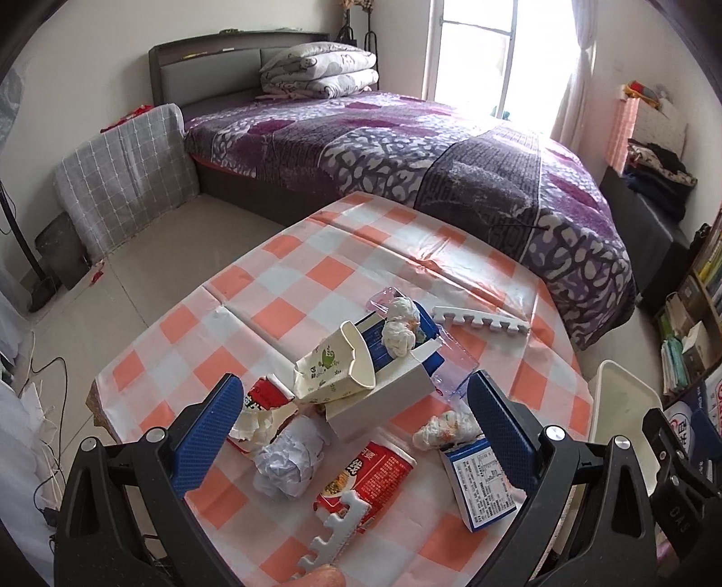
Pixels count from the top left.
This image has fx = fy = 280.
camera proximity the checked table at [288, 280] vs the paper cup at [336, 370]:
The paper cup.
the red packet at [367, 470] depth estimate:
8.5 in.
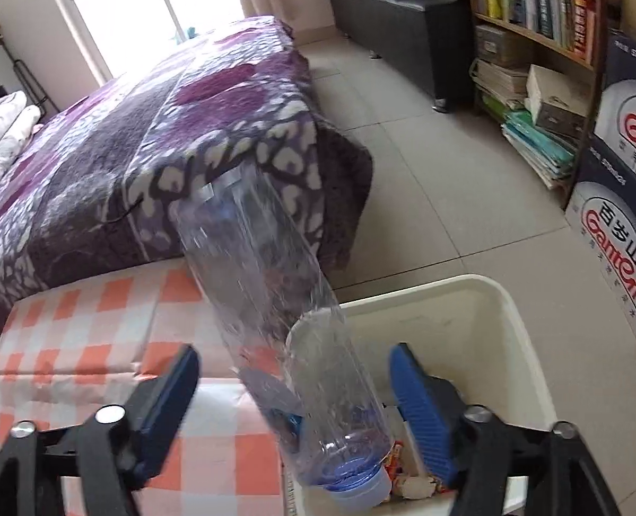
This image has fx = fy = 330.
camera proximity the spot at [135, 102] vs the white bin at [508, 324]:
The white bin at [508, 324].
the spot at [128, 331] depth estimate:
13.6 in.
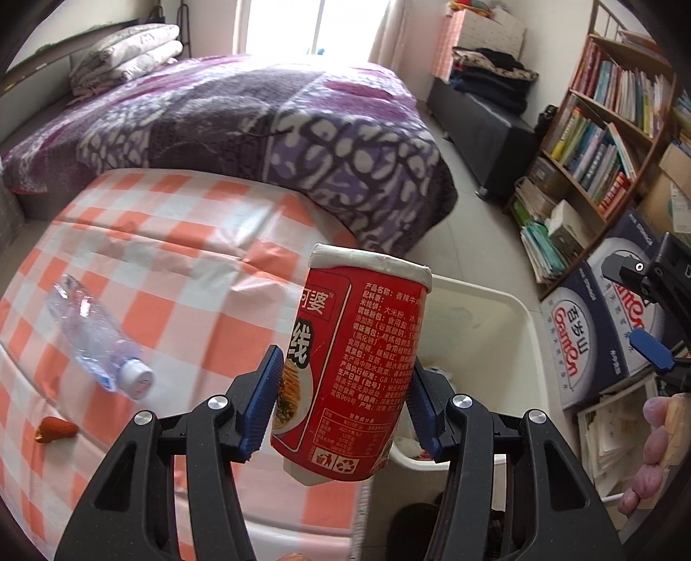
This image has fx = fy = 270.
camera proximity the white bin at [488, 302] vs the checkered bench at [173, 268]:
The checkered bench.
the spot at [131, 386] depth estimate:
5.9 in.
